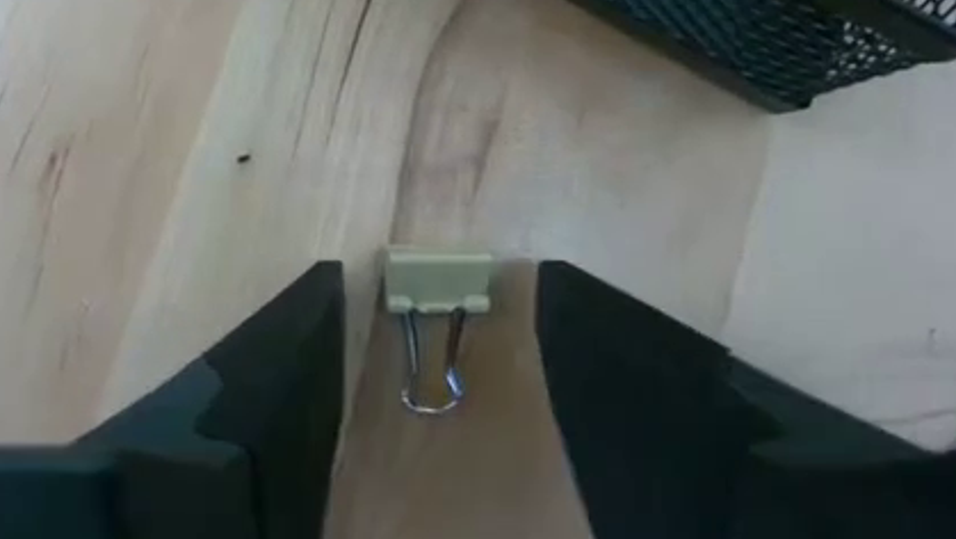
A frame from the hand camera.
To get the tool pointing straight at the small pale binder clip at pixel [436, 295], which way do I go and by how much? 0.1 centimetres to the left; 0.1 centimetres down.
